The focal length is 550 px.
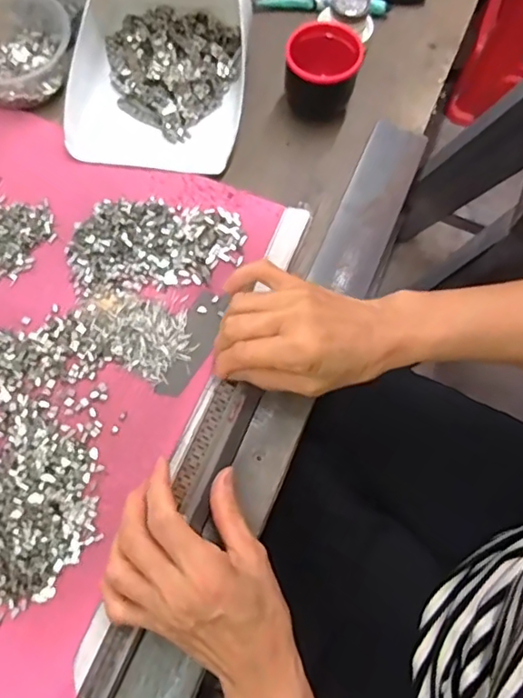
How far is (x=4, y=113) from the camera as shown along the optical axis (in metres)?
0.485

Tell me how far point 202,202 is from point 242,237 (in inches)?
1.99

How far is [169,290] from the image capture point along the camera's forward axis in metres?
0.434

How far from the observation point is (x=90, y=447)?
39.3 centimetres

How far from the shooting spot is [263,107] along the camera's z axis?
0.500 meters

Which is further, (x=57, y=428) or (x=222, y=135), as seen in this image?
(x=222, y=135)

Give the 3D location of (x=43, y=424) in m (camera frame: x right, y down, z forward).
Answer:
(-0.159, 0.054, 0.396)

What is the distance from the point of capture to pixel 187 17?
1.637ft

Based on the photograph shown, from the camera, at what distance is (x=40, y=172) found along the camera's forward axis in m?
0.467

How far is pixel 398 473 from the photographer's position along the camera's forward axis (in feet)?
1.913

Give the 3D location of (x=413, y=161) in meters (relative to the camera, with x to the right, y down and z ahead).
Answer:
(0.133, -0.167, 0.485)

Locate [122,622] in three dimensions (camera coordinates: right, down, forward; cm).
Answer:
(-8.5, 16.3, 33.9)

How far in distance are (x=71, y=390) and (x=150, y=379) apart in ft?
0.193

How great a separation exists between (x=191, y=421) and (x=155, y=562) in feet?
0.350

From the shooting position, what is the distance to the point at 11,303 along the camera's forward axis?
0.428 meters

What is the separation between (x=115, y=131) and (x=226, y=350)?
9.51 inches

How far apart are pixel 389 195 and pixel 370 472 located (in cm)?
27.8

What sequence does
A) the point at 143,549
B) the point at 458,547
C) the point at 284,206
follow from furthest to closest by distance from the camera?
1. the point at 458,547
2. the point at 284,206
3. the point at 143,549

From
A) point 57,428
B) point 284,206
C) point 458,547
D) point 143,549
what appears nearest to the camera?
point 143,549

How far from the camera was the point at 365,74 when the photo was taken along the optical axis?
20.49 inches

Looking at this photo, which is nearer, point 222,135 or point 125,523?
point 125,523

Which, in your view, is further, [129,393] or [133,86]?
[133,86]

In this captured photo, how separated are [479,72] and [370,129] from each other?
945 millimetres
